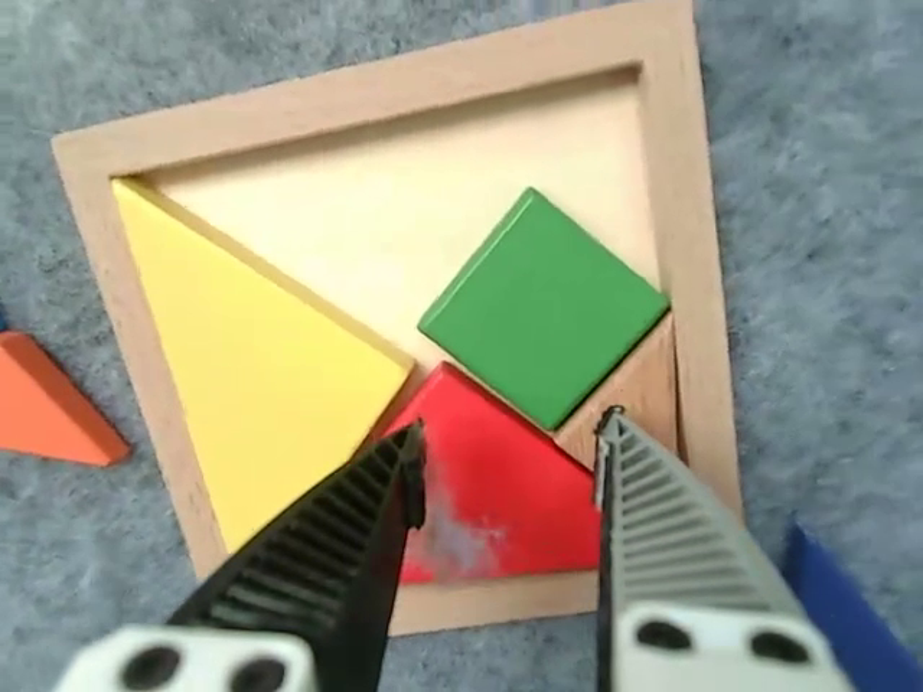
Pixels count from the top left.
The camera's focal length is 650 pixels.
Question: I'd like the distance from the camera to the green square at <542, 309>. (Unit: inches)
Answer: Approximately 5.0 inches.

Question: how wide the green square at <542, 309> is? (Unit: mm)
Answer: Approximately 35 millimetres.

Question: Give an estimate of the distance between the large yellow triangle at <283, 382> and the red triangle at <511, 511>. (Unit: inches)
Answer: Approximately 2.1 inches.

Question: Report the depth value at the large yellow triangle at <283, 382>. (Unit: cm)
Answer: Approximately 13.1 centimetres.

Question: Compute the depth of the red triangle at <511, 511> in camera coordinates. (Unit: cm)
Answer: Approximately 13.6 centimetres.

